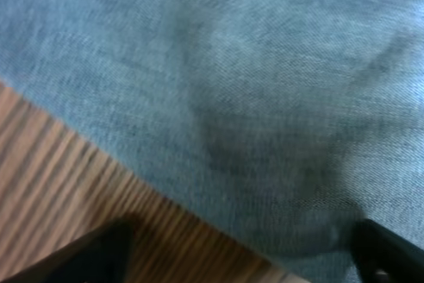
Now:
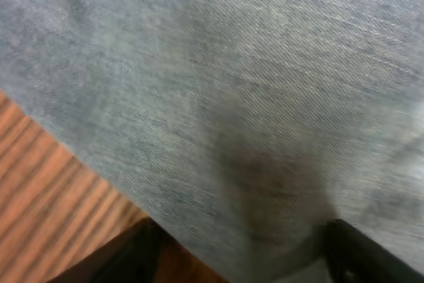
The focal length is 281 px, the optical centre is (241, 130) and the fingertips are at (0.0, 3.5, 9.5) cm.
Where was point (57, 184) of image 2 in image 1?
[8, 127]
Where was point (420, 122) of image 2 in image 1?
[382, 36]
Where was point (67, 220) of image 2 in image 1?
[25, 163]
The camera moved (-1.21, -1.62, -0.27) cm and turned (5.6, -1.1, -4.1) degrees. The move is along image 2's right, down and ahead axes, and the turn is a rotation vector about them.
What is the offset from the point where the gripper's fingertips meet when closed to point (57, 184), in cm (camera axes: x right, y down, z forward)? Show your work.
In image 1: (8, 127)
Lens distortion: small
Corrected for the turn = (8, 127) rotated by (-5.6, 1.1, 4.1) degrees = (17, 138)
Disparity in y = 138 - 184 = -46 px
Pixels from centre = 138 - 130 = 8 px
Depth = (focal length * move down - pixels from centre * move ahead) / disparity = (281 * (-1.62) - 8 * (-0.27)) / (-46) = (-455.22 - (-2.16)) / (-46) = -453.06 / (-46) = 9.8 cm
Right of the camera = (x - centre x) * depth / focal length = (57 - 241) * 9.8 / 281 = -6.4 cm
Down from the camera = (y - centre y) * depth / focal length = (184 - 130) * 9.8 / 281 = 1.9 cm
Offset = (right, down, depth) - fingertips = (-6.4, 1.9, 9.8) - (0.0, 3.5, 9.5) = (-6.4, -1.6, 0.3) cm
If I closed now, would that point be between the fingertips? no
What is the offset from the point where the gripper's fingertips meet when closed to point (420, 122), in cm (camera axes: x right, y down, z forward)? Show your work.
In image 1: (382, 36)
Lens distortion: small
Corrected for the turn = (382, 36) rotated by (-5.6, 1.1, 4.1) degrees = (390, 75)
Disparity in y = 75 - 122 = -47 px
Pixels from centre = 75 - 130 = -55 px
Depth = (focal length * move down - pixels from centre * move ahead) / disparity = (281 * (-1.62) - (-55) * (-0.27)) / (-47) = (-455.22 - 14.85) / (-47) = -470.07 / (-47) = 10.0 cm
Right of the camera = (x - centre x) * depth / focal length = (420 - 241) * 10.0 / 281 = 6.4 cm
Down from the camera = (y - centre y) * depth / focal length = (122 - 130) * 10.0 / 281 = -0.3 cm
Offset = (right, down, depth) - fingertips = (6.4, -0.3, 10.0) - (0.0, 3.5, 9.5) = (6.4, -3.8, 0.5) cm
If I closed now, would that point be between the fingertips? no
